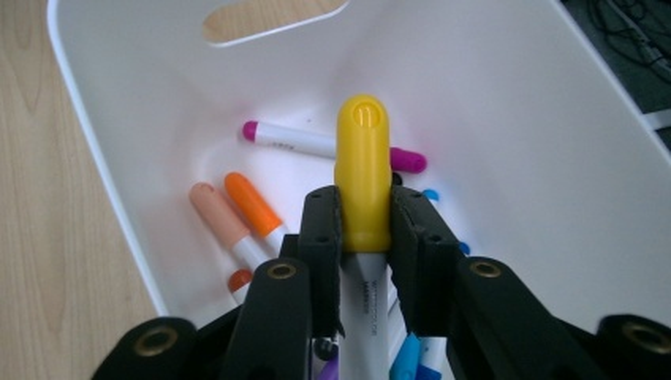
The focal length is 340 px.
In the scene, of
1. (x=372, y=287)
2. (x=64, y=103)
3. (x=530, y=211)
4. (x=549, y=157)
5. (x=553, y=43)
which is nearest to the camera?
(x=372, y=287)

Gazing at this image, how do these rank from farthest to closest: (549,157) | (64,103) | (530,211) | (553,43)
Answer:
1. (64,103)
2. (530,211)
3. (549,157)
4. (553,43)

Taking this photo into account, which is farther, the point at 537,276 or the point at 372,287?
the point at 537,276

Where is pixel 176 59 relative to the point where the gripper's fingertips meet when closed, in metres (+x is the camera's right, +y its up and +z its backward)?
(-0.083, 0.071, -0.049)

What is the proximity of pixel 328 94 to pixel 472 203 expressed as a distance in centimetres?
13.3

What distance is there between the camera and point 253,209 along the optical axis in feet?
0.719

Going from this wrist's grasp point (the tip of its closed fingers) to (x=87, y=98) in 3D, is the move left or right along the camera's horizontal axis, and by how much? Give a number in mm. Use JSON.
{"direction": "left", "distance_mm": 83}

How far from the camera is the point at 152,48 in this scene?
0.146 metres

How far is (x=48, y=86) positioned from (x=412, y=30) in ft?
0.801

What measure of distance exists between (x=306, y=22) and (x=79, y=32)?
0.113m

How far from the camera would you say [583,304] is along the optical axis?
193 mm

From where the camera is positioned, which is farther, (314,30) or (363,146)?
(314,30)

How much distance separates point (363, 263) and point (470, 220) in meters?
0.174

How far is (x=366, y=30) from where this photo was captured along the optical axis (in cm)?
21.7

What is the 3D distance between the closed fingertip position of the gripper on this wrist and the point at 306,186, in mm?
140

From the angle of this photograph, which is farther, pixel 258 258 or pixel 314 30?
pixel 258 258

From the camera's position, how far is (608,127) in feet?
0.487

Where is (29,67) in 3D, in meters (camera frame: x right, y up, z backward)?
(-0.207, 0.084, -0.231)

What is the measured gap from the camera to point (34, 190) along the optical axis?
0.694ft

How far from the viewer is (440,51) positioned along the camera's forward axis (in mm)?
207

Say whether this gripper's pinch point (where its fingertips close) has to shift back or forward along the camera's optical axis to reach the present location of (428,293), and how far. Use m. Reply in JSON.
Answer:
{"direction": "back", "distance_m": 0.038}

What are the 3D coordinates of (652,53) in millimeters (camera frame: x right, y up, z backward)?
(1362, 591, -1462)

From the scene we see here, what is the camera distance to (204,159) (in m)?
0.234

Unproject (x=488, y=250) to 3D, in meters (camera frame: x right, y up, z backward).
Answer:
(0.110, -0.043, -0.244)

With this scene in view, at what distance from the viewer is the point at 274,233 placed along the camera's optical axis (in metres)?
0.219

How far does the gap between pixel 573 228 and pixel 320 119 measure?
178mm

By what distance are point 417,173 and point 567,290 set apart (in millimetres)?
120
